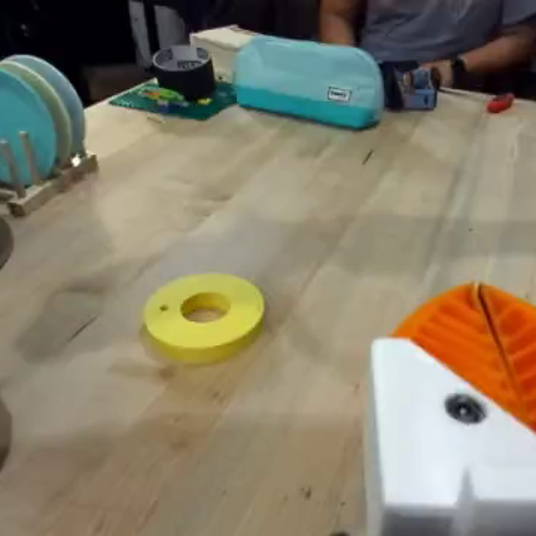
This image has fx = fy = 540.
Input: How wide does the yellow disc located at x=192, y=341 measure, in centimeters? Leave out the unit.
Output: 8.5
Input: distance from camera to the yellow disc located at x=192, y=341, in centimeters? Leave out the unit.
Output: 38.3
